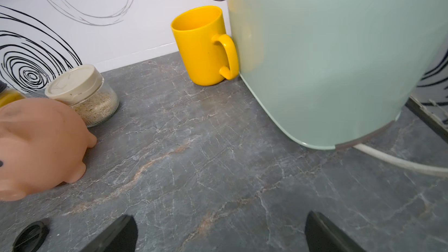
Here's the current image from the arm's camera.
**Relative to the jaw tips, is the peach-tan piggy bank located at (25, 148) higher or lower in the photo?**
Higher.

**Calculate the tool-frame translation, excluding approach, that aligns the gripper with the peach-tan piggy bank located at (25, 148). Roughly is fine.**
Left: 21 cm, down: 3 cm.

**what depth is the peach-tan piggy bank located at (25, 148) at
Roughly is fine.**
20 cm.

